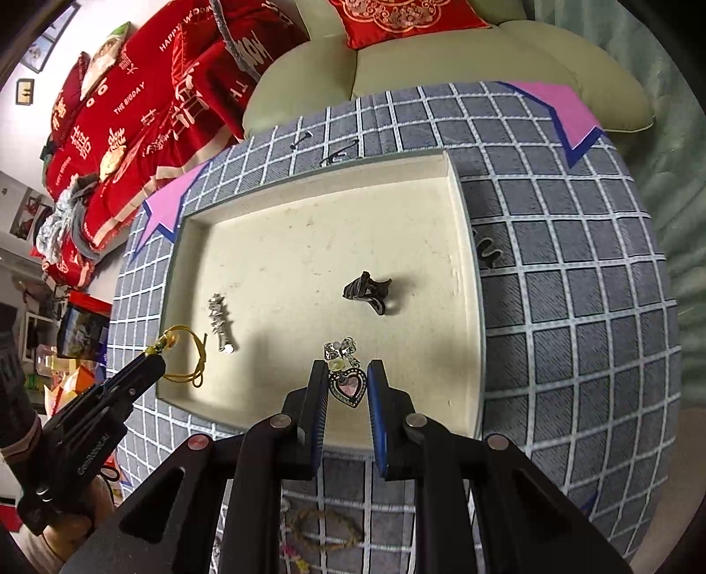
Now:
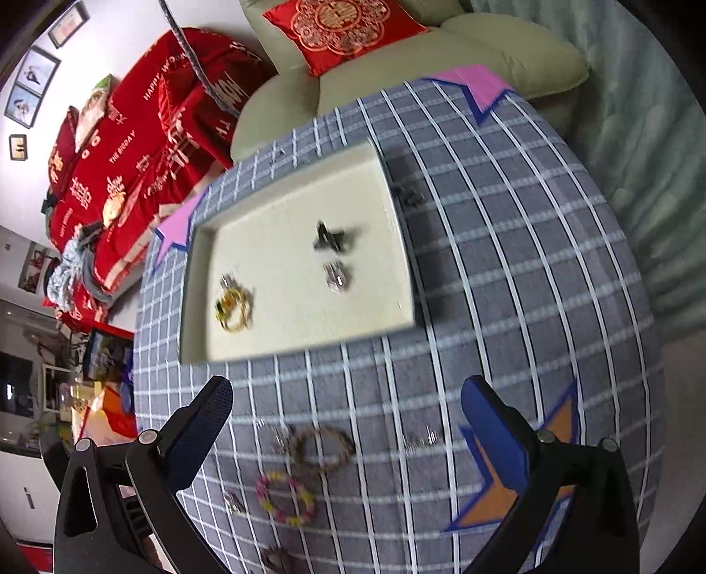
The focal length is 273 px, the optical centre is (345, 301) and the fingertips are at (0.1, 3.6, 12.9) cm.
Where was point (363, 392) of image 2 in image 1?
[384, 490]
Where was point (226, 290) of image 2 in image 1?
[213, 317]
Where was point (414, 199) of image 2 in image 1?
[488, 252]
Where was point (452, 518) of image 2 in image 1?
out of view
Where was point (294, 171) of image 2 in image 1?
[325, 169]
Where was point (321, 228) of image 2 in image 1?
[365, 275]
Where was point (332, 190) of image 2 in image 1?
[377, 207]
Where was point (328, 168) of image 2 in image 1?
[374, 174]
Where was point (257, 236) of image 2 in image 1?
[263, 247]
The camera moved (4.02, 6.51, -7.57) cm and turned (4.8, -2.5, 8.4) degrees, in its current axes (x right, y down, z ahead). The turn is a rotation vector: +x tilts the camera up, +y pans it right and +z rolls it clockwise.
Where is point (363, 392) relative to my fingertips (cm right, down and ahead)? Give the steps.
In image 1: (384, 490)
Lens distortion: too large to triangulate
Estimated depth ≈ 22.5 cm
Right of the camera ≈ 1.5 cm
Down from the camera ≈ 7.8 cm
Offset = (right, down, depth) − fingertips = (1.5, 7.8, 22.5) − (0.1, 3.6, 12.9) = (1.4, 4.2, 9.6) cm
Between the fingers? no
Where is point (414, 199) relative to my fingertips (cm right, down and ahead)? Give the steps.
In image 1: (488, 252)
Lens distortion: too large to triangulate
Estimated depth ≈ 25.3 cm
Right of the camera ≈ 6.8 cm
Down from the camera ≈ -10.2 cm
Offset = (right, down, depth) − fingertips = (6.8, -10.2, 25.3) − (0.1, 3.6, 12.9) = (6.7, -13.8, 12.4) cm
Between the fingers? no
